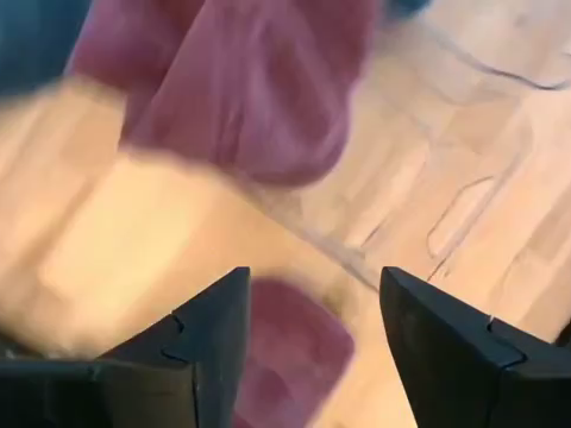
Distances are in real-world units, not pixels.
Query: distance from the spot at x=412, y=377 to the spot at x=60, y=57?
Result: 36.7 centimeters
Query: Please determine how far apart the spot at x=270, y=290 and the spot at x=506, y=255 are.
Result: 24.9 centimeters
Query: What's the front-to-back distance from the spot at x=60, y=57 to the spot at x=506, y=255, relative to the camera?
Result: 8.6 centimeters
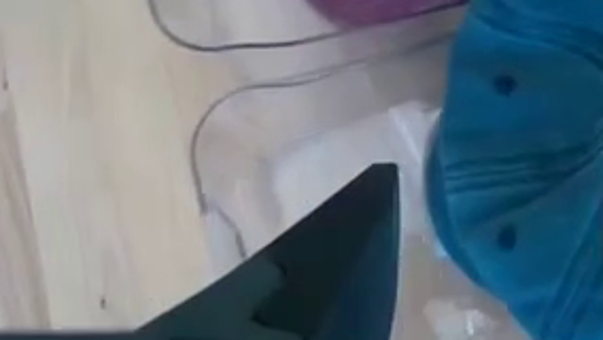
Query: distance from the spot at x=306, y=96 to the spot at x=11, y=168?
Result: 18.0 centimeters
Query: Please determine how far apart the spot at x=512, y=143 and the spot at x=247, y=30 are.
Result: 23.1 centimeters
